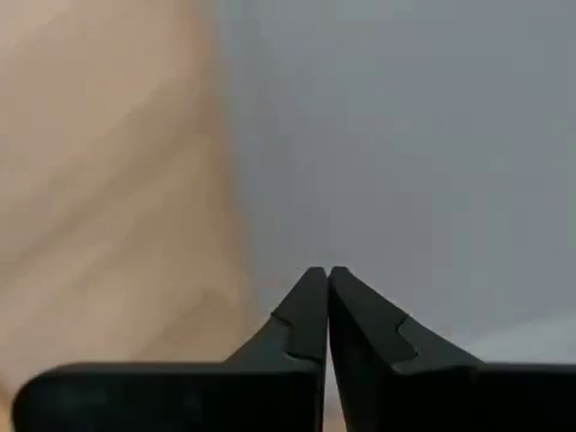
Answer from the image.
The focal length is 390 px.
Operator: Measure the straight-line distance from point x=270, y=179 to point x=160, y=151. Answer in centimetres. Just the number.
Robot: 4.7
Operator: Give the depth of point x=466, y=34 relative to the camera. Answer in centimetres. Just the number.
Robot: 17.6
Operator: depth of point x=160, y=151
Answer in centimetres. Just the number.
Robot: 16.2
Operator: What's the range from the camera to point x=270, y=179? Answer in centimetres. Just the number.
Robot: 16.8
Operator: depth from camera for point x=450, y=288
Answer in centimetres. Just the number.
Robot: 18.0
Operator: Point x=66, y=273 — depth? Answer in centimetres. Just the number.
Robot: 15.9
